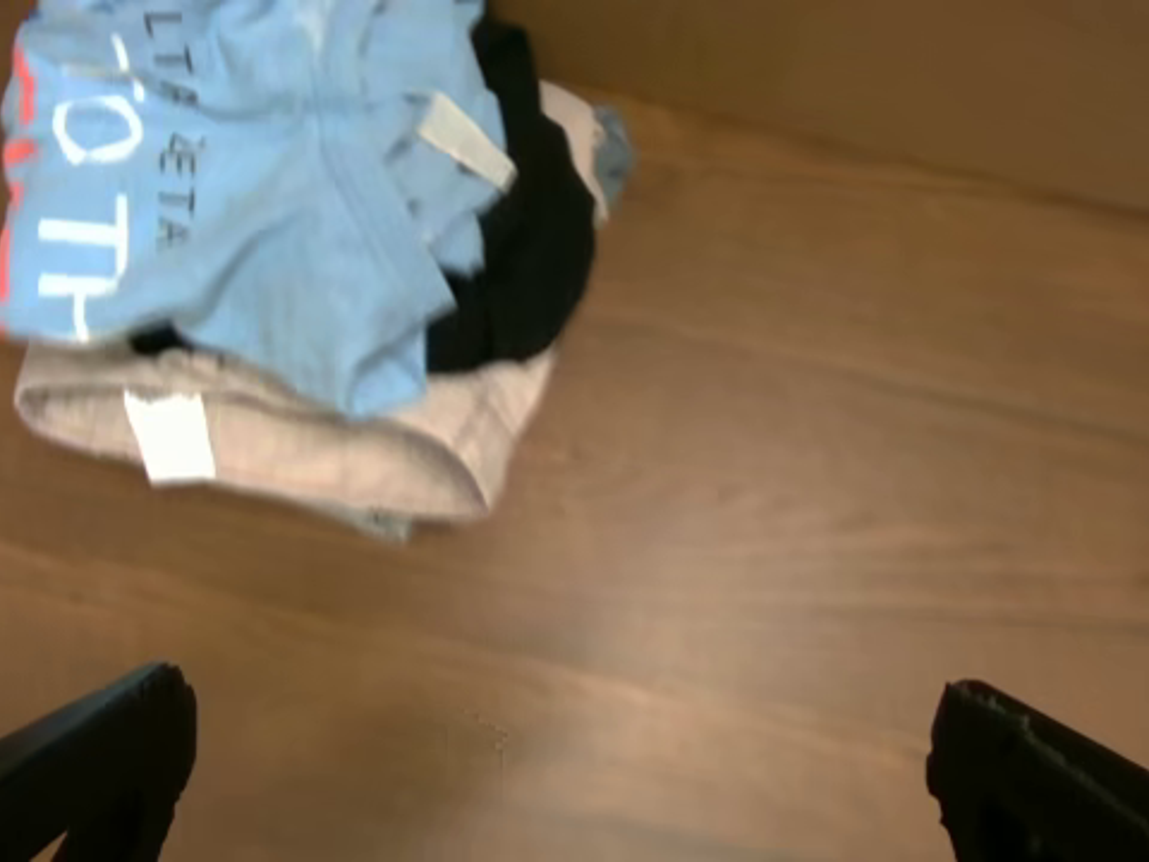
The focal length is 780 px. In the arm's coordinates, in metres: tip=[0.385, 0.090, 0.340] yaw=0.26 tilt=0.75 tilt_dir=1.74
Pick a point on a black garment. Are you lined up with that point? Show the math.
Black garment: pixel (520, 298)
Going straight down, the gripper lands at: (505, 673)
Gap right in the image ≈ -0.001 m
Gap up in the image ≈ 0.174 m
Image right, in the arm's axes = (cos(yaw), sin(yaw)) = (cos(0.26), sin(0.26)) = (0.966, 0.257)
Image up, in the arm's axes = (-sin(yaw), cos(yaw)) = (-0.257, 0.966)
Move = gap right × image right + gap up × image up = -0.001 × (0.966, 0.257) + 0.174 × (-0.257, 0.966) = (-0.046, 0.168) m
New position = tip + move = (0.385, 0.090) + (-0.046, 0.168) = (0.339, 0.258) m
Length of the move = √((-0.046)² + 0.168²) = 0.174 m
Lined up (within 0.02 m)? 0.174 ≥ 0.02, so no
